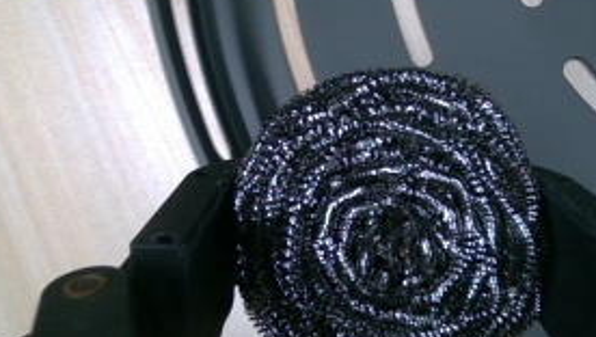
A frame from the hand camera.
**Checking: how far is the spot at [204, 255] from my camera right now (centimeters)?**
6.9 cm

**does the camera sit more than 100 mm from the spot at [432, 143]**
no

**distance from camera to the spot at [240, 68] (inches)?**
6.5 in

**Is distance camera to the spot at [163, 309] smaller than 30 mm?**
no

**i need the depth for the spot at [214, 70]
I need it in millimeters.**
167 mm

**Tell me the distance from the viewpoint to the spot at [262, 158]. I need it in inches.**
2.8 in

